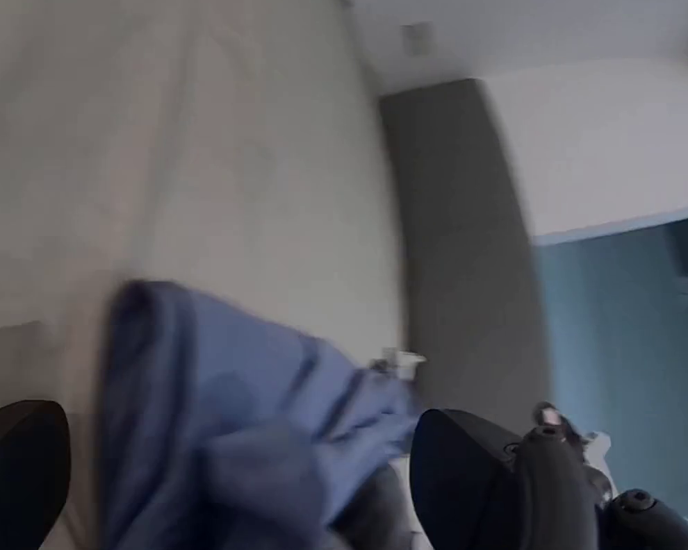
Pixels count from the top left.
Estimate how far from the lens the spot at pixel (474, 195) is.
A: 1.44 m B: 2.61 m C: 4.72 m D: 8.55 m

A

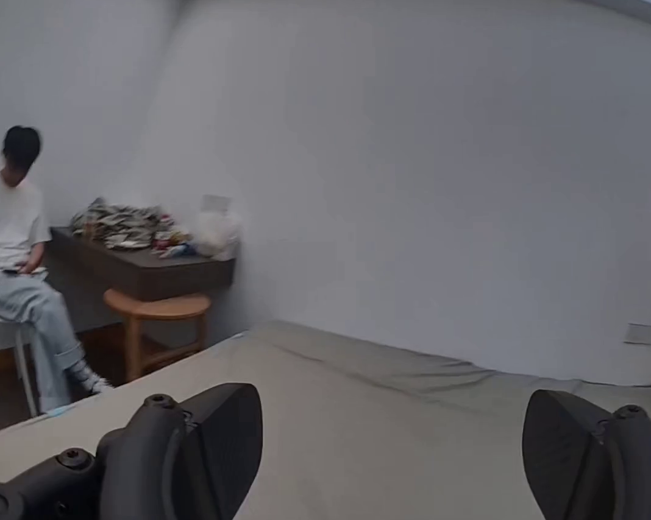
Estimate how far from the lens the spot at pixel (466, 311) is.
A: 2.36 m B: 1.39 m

B

